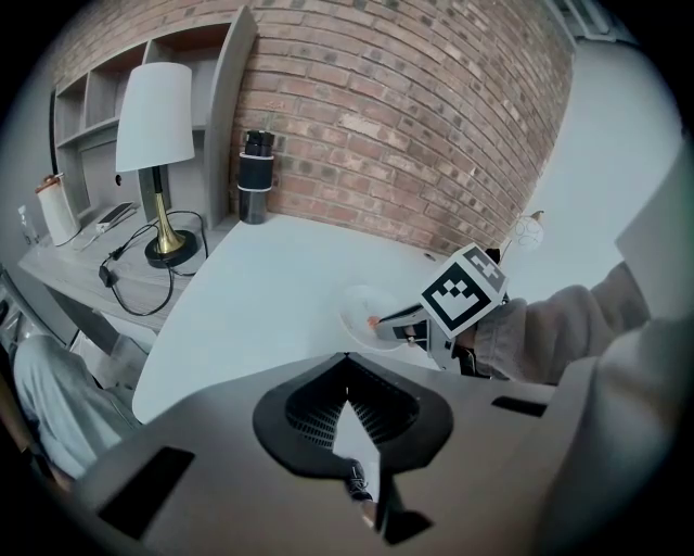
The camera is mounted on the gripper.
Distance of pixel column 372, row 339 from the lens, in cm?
26.3 centimetres
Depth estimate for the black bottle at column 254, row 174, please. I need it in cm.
33.5 centimetres
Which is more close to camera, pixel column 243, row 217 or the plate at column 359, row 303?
The plate at column 359, row 303
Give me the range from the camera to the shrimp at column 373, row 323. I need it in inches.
11.2 inches
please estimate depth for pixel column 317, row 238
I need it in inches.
18.7 inches
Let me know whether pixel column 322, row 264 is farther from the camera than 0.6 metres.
Nope
